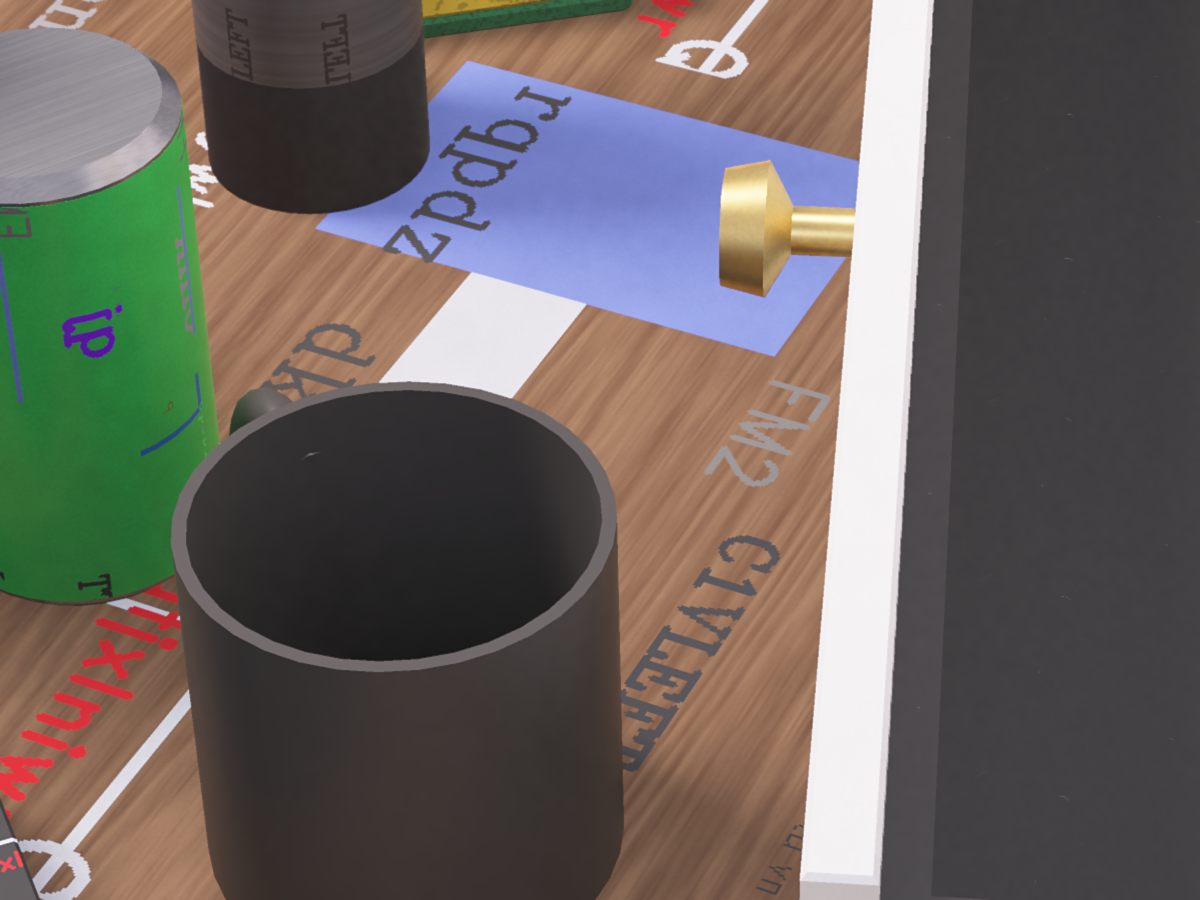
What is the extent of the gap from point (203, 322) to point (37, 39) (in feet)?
0.243

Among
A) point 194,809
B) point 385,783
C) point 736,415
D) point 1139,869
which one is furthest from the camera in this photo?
point 736,415

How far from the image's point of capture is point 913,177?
0.712m

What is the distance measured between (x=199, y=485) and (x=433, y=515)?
0.064 metres

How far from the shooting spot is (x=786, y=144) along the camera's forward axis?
101.4 centimetres

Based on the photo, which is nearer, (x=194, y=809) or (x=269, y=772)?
(x=269, y=772)

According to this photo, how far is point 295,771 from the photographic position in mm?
750

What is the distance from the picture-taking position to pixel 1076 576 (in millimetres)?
729

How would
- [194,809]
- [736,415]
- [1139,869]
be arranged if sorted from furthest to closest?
[736,415]
[194,809]
[1139,869]

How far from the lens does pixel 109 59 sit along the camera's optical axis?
0.832 m

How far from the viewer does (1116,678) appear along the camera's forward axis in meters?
0.707

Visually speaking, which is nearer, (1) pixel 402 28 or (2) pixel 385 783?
(2) pixel 385 783

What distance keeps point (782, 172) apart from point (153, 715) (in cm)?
25.5

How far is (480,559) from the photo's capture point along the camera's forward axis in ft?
2.693

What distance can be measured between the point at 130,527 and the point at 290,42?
0.524 feet

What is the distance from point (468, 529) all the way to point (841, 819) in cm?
24.8

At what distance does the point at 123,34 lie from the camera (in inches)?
41.81

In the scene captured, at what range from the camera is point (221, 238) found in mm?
986

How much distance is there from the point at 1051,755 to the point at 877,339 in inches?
3.34

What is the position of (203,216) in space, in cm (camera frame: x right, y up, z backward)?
(-10.5, 6.2, -99.3)

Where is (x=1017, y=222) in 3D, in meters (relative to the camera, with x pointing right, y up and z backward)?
(0.091, 0.050, -0.819)

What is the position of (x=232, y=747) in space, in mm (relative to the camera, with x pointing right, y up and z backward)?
(-74, -60, -760)

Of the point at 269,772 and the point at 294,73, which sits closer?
the point at 269,772
